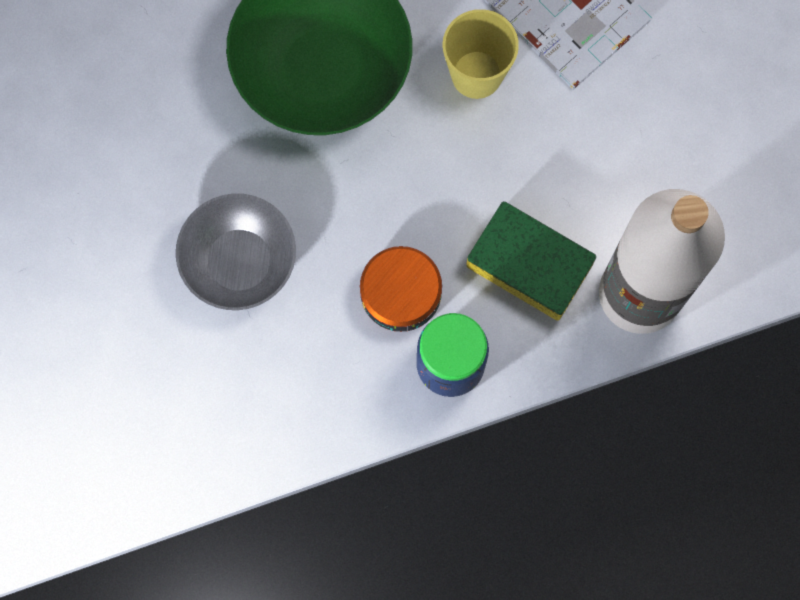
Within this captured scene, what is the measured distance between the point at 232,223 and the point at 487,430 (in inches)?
27.49

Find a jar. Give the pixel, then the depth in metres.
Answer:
[452,354], 1.618 metres

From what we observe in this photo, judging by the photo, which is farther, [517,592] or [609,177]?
[517,592]

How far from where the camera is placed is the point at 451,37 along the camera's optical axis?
172.6 centimetres

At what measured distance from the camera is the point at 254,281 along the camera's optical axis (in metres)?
1.733

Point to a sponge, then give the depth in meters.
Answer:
[530, 260], 1.706 meters

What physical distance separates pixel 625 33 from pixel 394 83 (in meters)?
0.259

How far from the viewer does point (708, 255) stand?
4.870ft

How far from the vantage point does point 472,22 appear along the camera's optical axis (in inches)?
68.08

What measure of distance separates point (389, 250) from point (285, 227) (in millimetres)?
110

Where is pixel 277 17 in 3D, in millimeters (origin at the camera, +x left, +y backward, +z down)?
(132, -1784, -304)

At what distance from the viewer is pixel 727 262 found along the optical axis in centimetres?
174.2

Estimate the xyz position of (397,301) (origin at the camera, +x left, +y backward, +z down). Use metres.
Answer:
(0.003, -1.697, 0.002)

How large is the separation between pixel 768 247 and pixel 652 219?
1.027 ft

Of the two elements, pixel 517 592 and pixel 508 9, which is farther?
pixel 517 592

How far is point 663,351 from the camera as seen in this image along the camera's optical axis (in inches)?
67.75

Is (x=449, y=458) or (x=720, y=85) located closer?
(x=720, y=85)

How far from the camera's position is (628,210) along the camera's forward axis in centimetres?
175.4

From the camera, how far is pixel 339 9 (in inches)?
70.50
